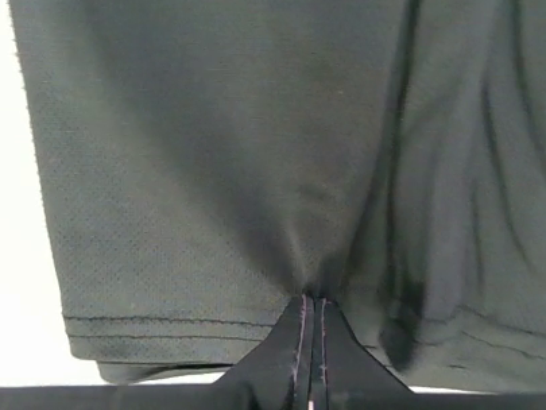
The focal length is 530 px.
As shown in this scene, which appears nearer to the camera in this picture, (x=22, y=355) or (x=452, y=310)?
(x=452, y=310)

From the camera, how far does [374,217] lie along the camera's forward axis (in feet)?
0.460

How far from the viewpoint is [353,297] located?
0.490ft

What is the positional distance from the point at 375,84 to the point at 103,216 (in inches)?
3.29

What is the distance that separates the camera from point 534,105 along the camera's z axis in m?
0.123

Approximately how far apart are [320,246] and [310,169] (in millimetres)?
21

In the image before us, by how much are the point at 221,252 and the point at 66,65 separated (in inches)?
2.45

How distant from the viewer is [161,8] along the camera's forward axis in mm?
131

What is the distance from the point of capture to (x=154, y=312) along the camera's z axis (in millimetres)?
162

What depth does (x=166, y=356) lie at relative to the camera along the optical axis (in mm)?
168

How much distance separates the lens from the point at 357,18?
4.77 inches

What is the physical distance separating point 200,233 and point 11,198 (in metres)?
0.061

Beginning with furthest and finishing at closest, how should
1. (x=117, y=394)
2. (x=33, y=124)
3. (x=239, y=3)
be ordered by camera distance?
(x=33, y=124) → (x=239, y=3) → (x=117, y=394)

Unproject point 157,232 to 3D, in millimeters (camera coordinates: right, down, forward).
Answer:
(-33, 8, 154)

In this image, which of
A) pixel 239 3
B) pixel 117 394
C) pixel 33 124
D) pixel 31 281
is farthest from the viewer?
pixel 31 281

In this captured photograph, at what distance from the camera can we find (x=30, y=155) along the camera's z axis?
0.160 metres

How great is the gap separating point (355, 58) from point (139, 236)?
7.8cm

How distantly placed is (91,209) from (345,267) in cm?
7.3

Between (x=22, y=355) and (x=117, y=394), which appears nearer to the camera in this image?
(x=117, y=394)

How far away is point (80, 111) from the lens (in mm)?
145

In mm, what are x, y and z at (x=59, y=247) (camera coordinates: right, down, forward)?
(-61, 13, 159)

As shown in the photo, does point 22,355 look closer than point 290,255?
No

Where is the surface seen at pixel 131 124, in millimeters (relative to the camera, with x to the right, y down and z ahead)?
(-36, -21, 144)
